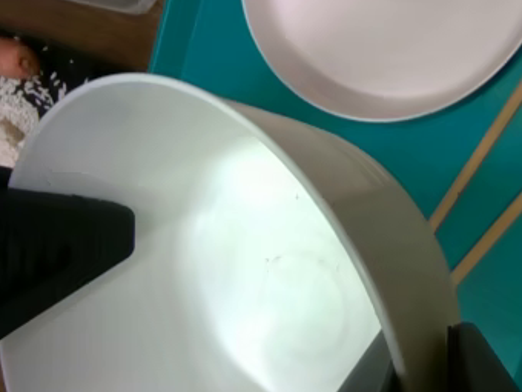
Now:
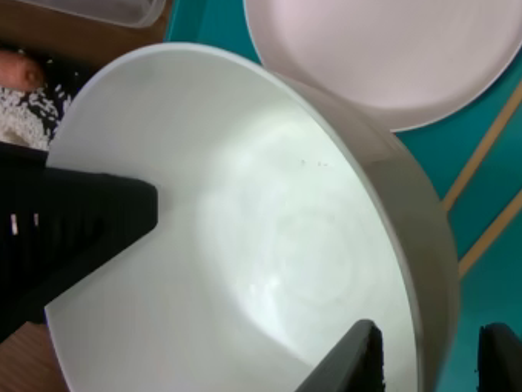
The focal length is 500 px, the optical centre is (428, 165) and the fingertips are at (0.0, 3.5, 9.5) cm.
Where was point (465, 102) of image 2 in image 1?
[471, 89]
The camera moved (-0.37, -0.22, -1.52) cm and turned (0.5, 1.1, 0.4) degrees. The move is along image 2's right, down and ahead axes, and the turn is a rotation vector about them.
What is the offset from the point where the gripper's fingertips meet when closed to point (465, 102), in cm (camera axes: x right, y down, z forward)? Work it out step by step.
Same point in image 1: (471, 89)
Lens distortion: small
Without the rotation = (471, 89) rotated by (-0.5, -1.1, -0.4) degrees = (461, 93)
Shift in y = 93 - 102 = -9 px, too small to triangulate
Depth: about 27.5 cm
Right of the camera = (x - centre x) * depth / focal length = (465 - 428) * 27.5 / 500 = 2.0 cm
Down from the camera = (y - centre y) * depth / focal length = (102 - 165) * 27.5 / 500 = -3.5 cm
Offset = (right, down, depth) - fingertips = (2.0, -3.5, 27.5) - (0.0, 3.5, 9.5) = (2.0, -7.0, 18.0) cm
Is that point where the fingertips would close? no
